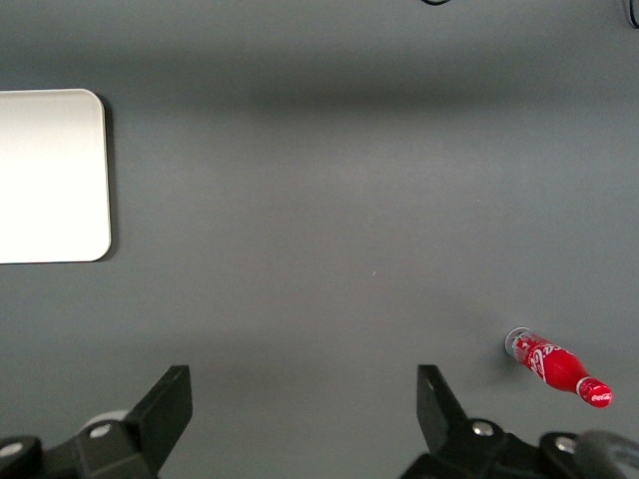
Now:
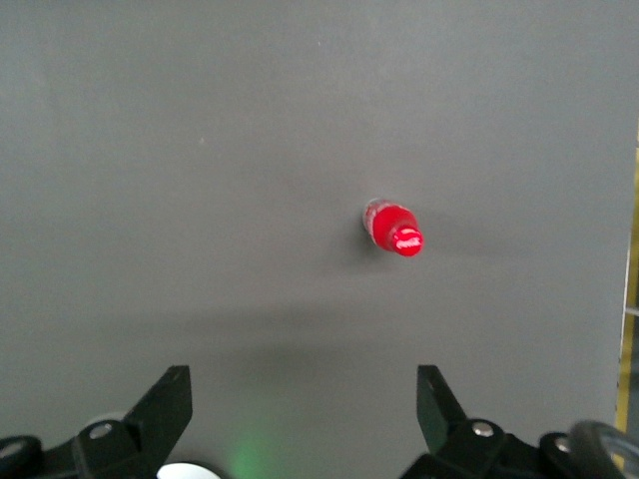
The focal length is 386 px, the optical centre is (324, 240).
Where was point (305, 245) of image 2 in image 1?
[454, 365]
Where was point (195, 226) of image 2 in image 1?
[361, 344]
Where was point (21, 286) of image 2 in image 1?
[203, 388]
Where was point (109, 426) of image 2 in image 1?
on the gripper
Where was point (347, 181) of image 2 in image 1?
[494, 312]
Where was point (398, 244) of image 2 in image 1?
[593, 398]
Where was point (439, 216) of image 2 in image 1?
[572, 345]
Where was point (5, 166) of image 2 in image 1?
[207, 285]
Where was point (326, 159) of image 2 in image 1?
[478, 293]
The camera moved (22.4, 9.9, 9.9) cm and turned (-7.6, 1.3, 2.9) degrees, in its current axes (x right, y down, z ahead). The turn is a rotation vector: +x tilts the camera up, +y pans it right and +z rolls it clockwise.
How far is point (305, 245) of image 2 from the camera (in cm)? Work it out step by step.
Match in image 1: (454, 365)
Lens distortion: small
With the camera's turn undone = (454, 365) rotated by (7.6, -1.3, -2.9) degrees = (445, 304)
Parallax in x = 445 - 305 = 140 px
Pixels from centre = 445 - 324 = 121 px
Depth = (focal length × move right - pixels from centre × move ahead) / parallax = (386 × 22.4 - 121 × 9.9) / 140 = (8646.4 - 1197.9) / 140 = 7448.5 / 140 = 53.2 cm
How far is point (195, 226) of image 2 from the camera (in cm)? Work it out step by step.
Match in image 1: (361, 344)
Lens distortion: small
With the camera's turn undone = (361, 344) rotated by (7.6, -1.3, -2.9) degrees = (355, 289)
Parallax in x = 355 - 195 = 160 px
Pixels from centre = 355 - 324 = 31 px
Depth = (focal length × move right - pixels from centre × move ahead) / parallax = (386 × 22.4 - 31 × 9.9) / 160 = (8646.4 - 306.9) / 160 = 8339.5 / 160 = 52.1 cm
